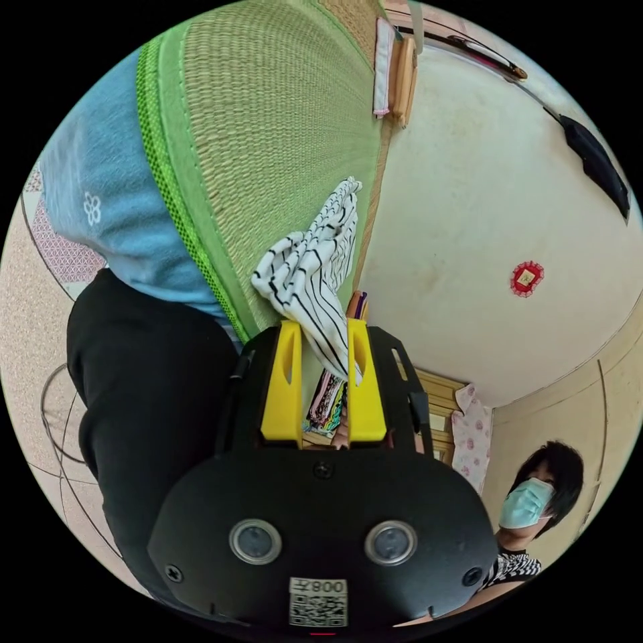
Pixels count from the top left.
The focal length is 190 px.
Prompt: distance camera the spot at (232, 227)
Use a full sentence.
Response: Relative to the camera, the spot at (232, 227) sits at a depth of 0.163 m.

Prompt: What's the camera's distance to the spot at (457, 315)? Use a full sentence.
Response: The spot at (457, 315) lies at roughly 1.894 m from the camera.

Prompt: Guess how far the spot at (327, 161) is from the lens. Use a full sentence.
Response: The camera is separated from the spot at (327, 161) by 0.327 m.

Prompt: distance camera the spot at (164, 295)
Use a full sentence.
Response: The spot at (164, 295) lies at roughly 0.184 m from the camera.

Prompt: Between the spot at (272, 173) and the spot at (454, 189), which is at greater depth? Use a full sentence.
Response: Of the spot at (272, 173) and the spot at (454, 189), the one with the larger depth is the spot at (454, 189).

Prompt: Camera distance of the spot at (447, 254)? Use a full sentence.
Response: The distance from the camera to the spot at (447, 254) is 1.458 m.

